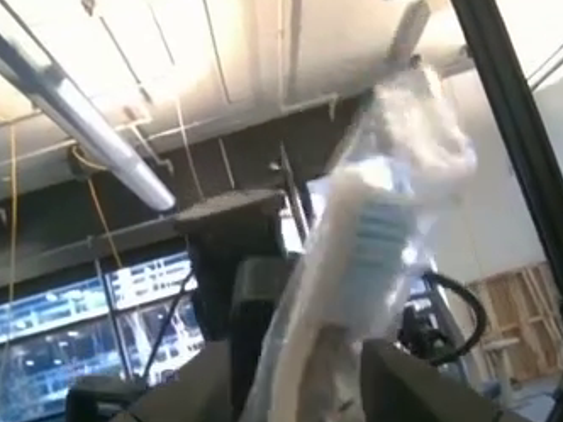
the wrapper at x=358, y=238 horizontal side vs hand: right
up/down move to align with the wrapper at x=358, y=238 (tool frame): 23 mm up
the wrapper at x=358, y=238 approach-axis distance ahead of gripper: 5 mm
